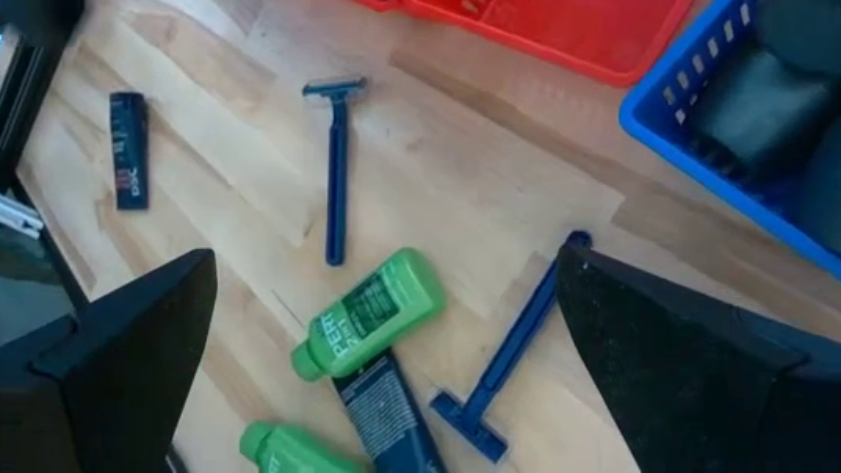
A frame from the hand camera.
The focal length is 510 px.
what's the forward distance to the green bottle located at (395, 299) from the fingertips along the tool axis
Approx. 4.9 inches
